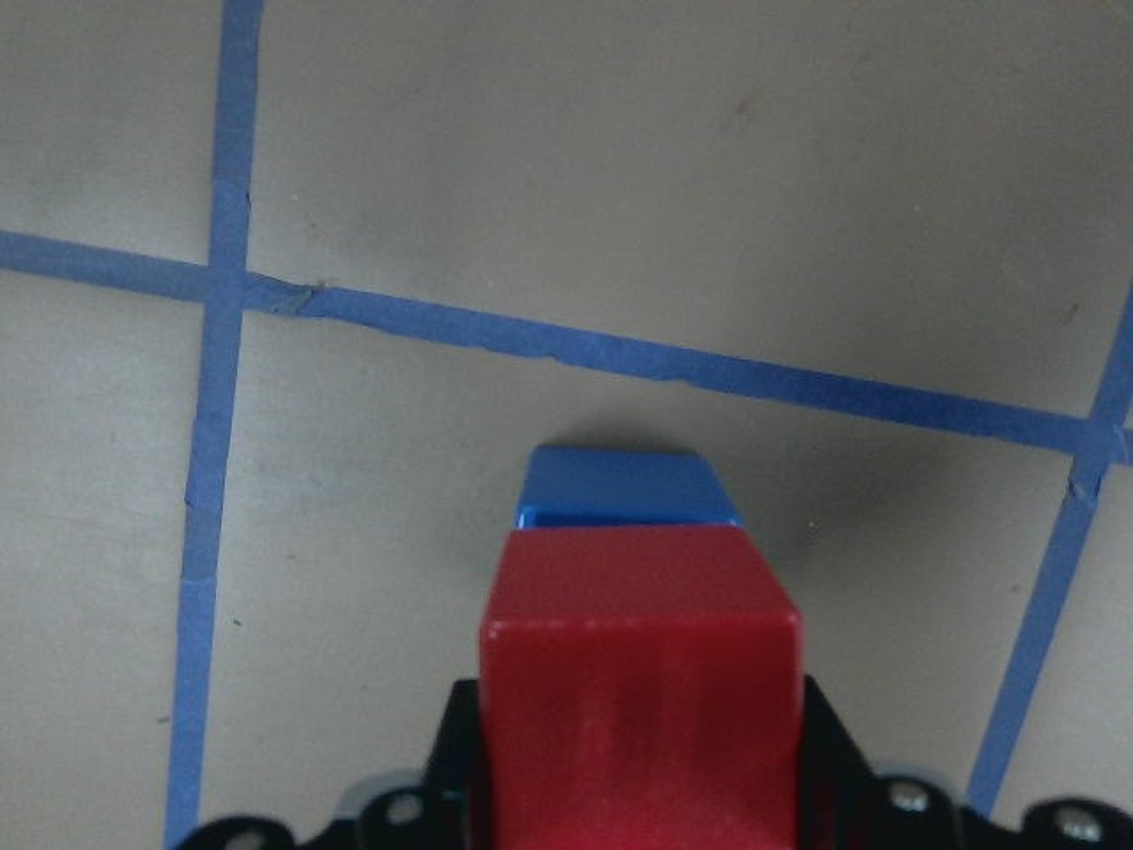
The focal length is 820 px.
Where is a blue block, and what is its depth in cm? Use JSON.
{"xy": [622, 491], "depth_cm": 18.9}
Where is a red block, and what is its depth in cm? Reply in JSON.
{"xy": [641, 689], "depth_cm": 12.8}
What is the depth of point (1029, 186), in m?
0.206
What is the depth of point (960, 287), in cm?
21.2
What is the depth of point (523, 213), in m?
0.209
